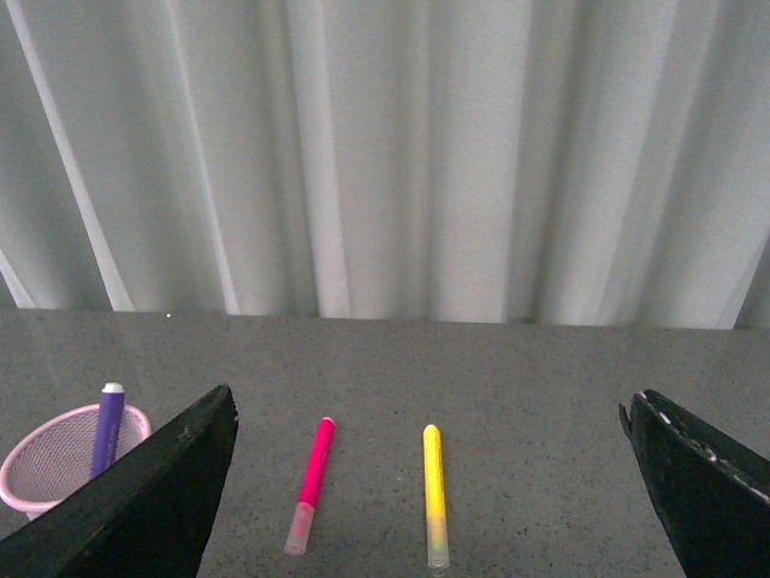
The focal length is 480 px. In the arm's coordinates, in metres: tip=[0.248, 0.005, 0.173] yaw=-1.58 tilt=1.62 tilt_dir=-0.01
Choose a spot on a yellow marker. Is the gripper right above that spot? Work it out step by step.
Yellow marker: pixel (433, 488)
Where the gripper would land: below the picture
Error right in the picture ≈ 0.023 m
Error up in the picture ≈ 0.205 m
Picture right, in the arm's axes = (cos(yaw), sin(yaw)) = (cos(-1.58), sin(-1.58)) = (-0.009, -1.000)
Picture up, in the arm's axes = (-sin(yaw), cos(yaw)) = (1.000, -0.009)
Move = error right · picture right + error up · picture up = 0.023 · (-0.009, -1.000) + 0.205 · (1.000, -0.009) = (0.205, -0.025) m
New position = tip + move = (0.248, 0.005) + (0.205, -0.025) = (0.453, -0.020) m
Distance to move = √(0.205² + (-0.025)²) = 0.207 m
Lined up (within 0.02 m)? 0.207 ≥ 0.02, so no
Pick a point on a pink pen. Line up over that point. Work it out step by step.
Pink pen: pixel (309, 478)
Where the gripper would land: below the picture
Error right in the picture ≈ -0.083 m
Error up in the picture ≈ 0.215 m
Picture right, in the arm's axes = (cos(yaw), sin(yaw)) = (cos(-1.58), sin(-1.58)) = (-0.009, -1.000)
Picture up, in the arm's axes = (-sin(yaw), cos(yaw)) = (1.000, -0.009)
Move = error right · picture right + error up · picture up = -0.083 · (-0.009, -1.000) + 0.215 · (1.000, -0.009) = (0.216, 0.081) m
New position = tip + move = (0.248, 0.005) + (0.216, 0.081) = (0.464, 0.086) m
Distance to move = √(0.216² + 0.081²) = 0.231 m
Lined up before the move (within 0.02 m)? 0.231 ≥ 0.02, so no
